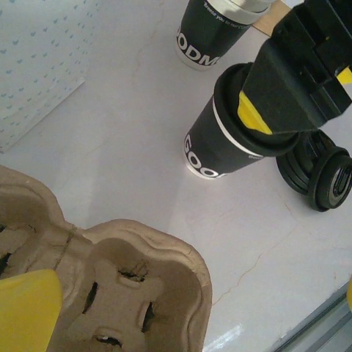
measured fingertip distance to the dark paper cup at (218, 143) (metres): 0.17
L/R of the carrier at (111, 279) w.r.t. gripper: left
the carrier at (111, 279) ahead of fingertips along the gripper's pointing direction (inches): 4
